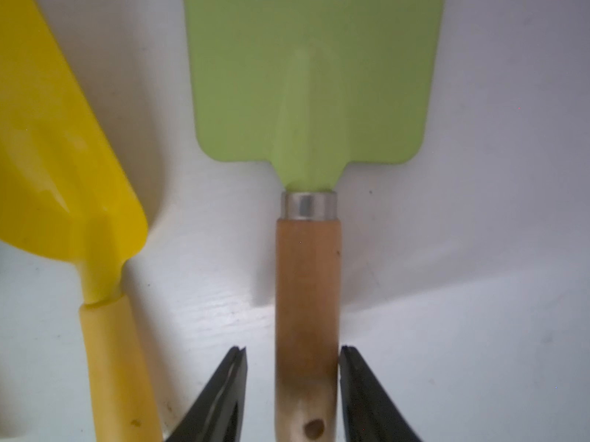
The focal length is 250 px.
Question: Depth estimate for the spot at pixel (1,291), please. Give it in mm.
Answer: Approximately 111 mm.

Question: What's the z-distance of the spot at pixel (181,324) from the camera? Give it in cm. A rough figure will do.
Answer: Approximately 11 cm.

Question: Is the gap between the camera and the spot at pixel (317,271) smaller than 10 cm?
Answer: Yes.

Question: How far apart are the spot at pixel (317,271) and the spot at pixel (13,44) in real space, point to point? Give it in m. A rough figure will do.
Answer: Approximately 0.11 m.

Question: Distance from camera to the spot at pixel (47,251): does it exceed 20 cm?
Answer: No.

